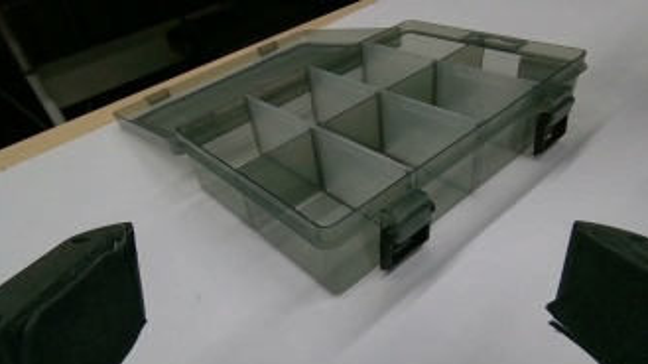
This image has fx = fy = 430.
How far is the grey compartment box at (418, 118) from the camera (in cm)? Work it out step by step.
Physical size ≈ 21.5 cm
Edges: (224, 203), (580, 49)
Size in the image = √((580 − 224)² + (203 − 49)²) = 388 px
Distance from the camera = focal length × physical size / size in the image = 430 × 21.5 / 388 = 23.8 cm
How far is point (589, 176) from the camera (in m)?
0.222
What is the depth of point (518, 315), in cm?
16.7
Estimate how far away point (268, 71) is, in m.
0.375
